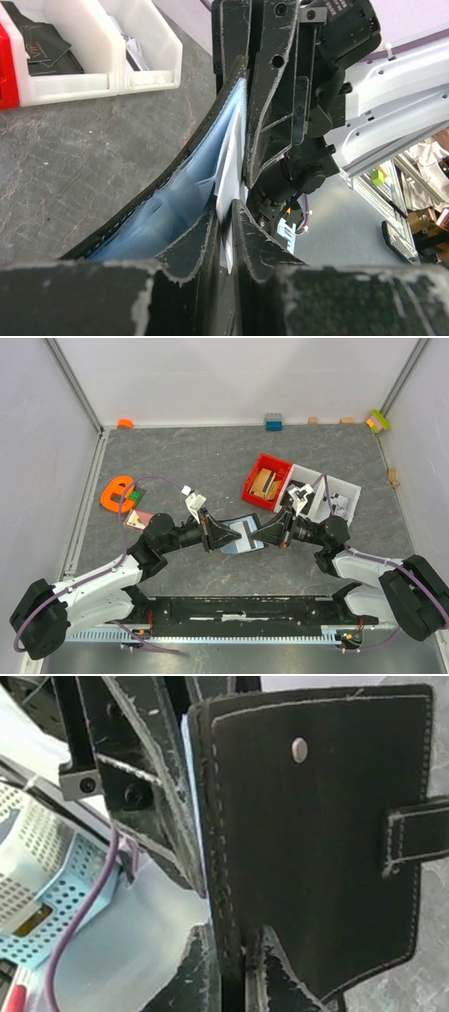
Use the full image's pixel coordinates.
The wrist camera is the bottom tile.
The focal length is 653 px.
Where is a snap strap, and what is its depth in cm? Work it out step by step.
Position in the image: (419, 825)
Endpoints: (408, 806), (425, 860)
Apparent size = sqrt((425 - 408)^2 + (860 - 806)^2) = 57 px
Physical size ≈ 1.4 cm
Depth = focal length * physical size / apparent size = 653 * 1.4 / 57 = 16.0 cm
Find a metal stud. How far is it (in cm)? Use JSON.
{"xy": [299, 747], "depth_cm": 13.4}
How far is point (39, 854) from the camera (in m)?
0.83
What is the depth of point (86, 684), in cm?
21.1
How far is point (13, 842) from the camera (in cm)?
79.0
